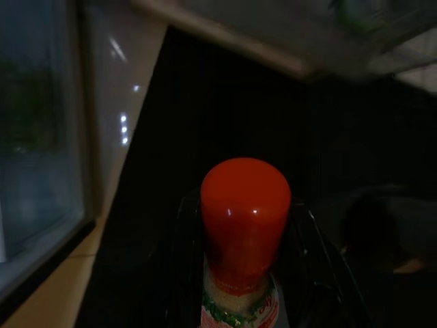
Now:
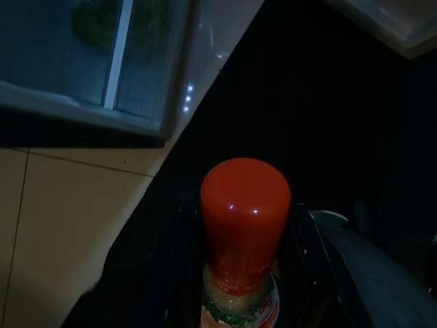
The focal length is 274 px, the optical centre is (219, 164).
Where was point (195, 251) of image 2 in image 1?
on the gripper
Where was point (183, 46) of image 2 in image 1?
[88, 120]
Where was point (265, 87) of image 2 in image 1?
[182, 140]
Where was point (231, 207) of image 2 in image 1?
moved
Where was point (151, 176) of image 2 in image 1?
[92, 255]
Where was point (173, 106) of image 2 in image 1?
[94, 182]
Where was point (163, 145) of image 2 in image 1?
[95, 225]
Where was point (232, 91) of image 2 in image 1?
[150, 152]
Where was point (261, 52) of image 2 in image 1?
[169, 106]
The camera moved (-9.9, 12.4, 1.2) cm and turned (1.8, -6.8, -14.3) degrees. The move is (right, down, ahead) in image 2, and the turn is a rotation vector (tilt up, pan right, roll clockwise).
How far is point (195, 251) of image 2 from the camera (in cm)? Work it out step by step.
Same point in image 1: it moves with the camera, so can't triangulate
Estimated depth ≈ 7.3 cm
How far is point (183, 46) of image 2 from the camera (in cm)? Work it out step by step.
Same point in image 1: (88, 120)
Lens distortion: small
Without the rotation = (88, 120) rotated by (-1.8, 6.8, 14.3) degrees = (139, 105)
Shift in y = 105 - 46 = 59 px
Pixels from centre = 105 - 164 = -59 px
Depth = (focal length × move down - pixels from centre × move ahead) / shift = (274 × 12.4 - (-59) × 1.2) / 59 = (3397.6 - (-70.8)) / 59 = 3468.4 / 59 = 58.8 cm
